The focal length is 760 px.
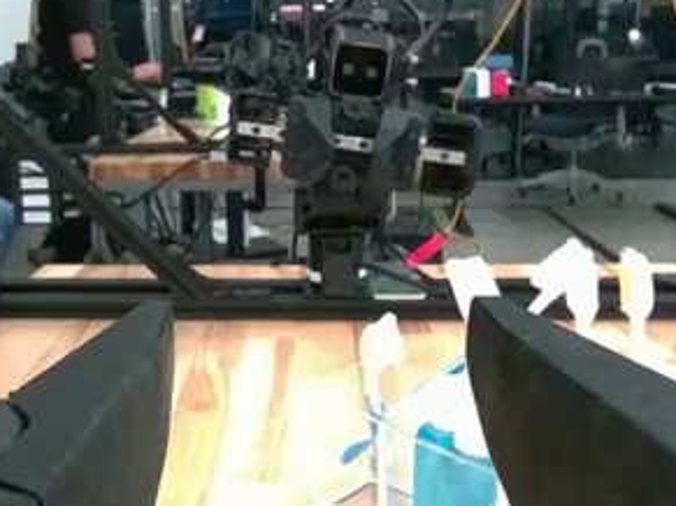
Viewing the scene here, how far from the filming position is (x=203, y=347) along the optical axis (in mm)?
679

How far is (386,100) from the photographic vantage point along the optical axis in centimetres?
57.4

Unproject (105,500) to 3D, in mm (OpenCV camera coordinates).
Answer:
(-23, 24, 74)

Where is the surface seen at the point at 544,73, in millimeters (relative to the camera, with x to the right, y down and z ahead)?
(1092, -965, 4116)

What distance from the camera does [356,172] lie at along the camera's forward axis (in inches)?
22.74

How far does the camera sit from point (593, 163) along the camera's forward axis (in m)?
4.620

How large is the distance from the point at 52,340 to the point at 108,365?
25.48 inches

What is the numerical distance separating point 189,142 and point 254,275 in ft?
3.580

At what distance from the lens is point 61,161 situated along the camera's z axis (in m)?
0.708

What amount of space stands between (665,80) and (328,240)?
3.797 metres

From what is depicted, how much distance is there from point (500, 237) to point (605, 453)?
12.000 feet

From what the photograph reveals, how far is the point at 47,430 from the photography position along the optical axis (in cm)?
6.7

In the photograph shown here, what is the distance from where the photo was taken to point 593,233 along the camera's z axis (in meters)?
4.004

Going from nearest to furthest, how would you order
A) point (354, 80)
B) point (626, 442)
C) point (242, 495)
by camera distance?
point (626, 442) < point (242, 495) < point (354, 80)

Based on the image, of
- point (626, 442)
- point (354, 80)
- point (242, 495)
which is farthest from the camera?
point (354, 80)

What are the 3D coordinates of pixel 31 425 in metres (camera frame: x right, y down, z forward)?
(-0.028, 0.016, 0.067)

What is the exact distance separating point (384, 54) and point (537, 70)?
379.1 centimetres

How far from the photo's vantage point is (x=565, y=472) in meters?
0.091

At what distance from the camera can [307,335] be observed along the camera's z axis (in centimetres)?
70.7

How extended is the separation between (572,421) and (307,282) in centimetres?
69.8

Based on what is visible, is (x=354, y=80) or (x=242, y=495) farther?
(x=354, y=80)
